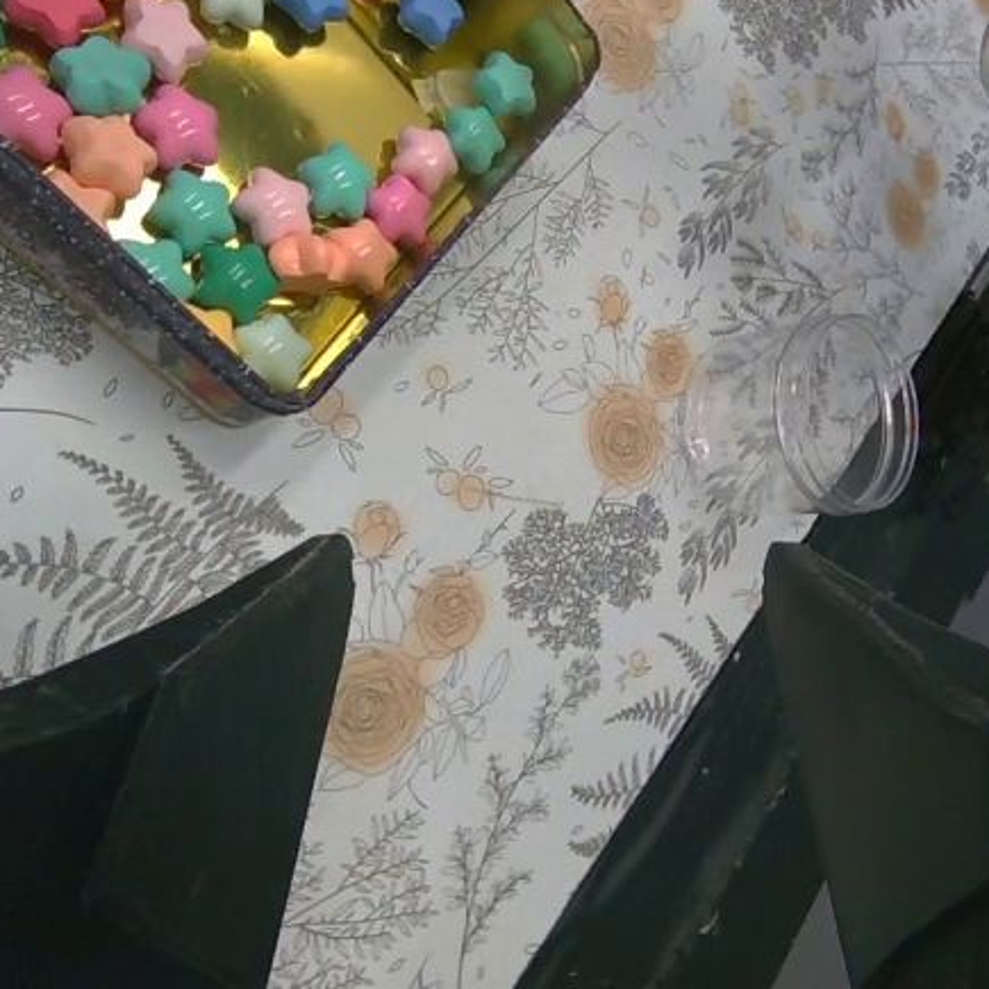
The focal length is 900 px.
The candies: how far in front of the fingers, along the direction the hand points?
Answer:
Roughly 0.148 metres
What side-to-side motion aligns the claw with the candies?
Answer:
Left by 0.115 metres
